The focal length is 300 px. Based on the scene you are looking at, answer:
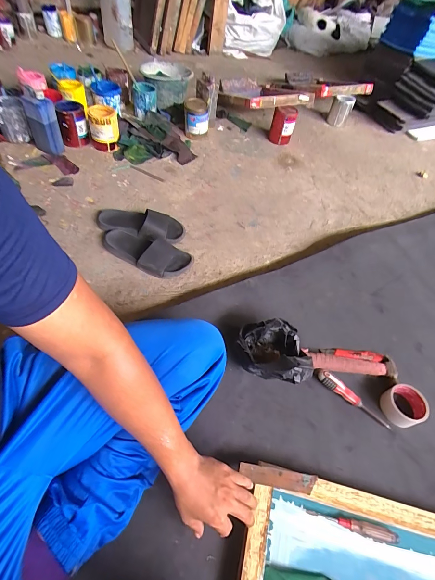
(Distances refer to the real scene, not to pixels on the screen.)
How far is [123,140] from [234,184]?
438 mm

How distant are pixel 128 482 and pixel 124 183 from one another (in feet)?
2.96

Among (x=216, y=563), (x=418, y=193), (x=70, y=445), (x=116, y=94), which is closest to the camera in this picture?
(x=70, y=445)

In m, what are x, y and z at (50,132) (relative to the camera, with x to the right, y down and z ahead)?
(-0.551, -0.520, 0.991)

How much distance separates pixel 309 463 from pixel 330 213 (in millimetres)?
874

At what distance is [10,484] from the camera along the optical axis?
1.294 ft

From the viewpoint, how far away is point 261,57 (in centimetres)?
157.0

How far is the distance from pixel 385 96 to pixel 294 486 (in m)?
1.70

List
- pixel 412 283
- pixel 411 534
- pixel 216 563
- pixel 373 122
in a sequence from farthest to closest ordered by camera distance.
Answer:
pixel 373 122, pixel 412 283, pixel 411 534, pixel 216 563

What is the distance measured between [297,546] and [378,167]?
1.38m

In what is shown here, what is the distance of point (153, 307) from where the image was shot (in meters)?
0.80

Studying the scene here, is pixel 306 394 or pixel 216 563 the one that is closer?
pixel 216 563

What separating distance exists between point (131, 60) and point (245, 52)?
55.8 cm

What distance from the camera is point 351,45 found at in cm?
168.4

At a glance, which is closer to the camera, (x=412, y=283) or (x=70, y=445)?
(x=70, y=445)

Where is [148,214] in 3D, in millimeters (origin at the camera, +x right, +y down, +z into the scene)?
(-213, -234, 933)

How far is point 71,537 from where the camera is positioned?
1.491ft

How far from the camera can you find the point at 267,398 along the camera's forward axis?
0.69 meters

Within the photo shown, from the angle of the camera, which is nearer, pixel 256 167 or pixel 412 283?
pixel 412 283

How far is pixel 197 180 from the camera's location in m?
1.14

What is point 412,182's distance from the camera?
1.31 meters

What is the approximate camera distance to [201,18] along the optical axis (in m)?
1.65

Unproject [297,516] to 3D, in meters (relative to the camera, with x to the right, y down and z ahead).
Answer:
(0.149, 0.425, 0.563)
